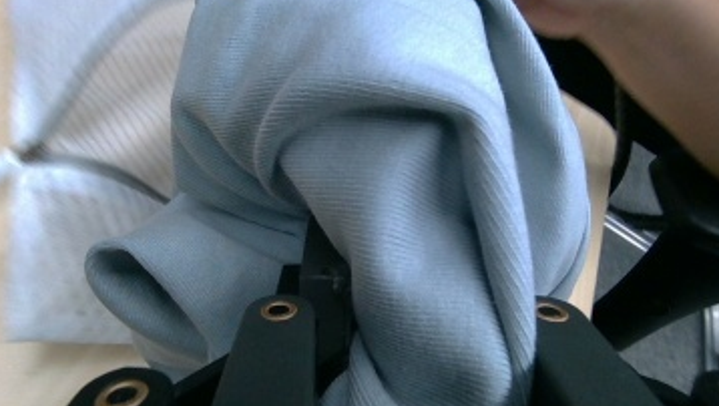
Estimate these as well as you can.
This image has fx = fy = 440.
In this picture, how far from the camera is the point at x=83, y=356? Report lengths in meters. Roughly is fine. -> 0.18 meters
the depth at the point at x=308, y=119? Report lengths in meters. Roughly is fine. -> 0.08 meters
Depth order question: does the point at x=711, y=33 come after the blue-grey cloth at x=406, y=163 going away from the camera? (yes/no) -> yes
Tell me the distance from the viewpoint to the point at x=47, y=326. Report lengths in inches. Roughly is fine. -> 7 inches
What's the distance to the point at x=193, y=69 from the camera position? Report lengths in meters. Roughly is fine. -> 0.10 meters
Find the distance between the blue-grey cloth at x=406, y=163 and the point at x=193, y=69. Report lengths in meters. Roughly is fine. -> 0.06 meters
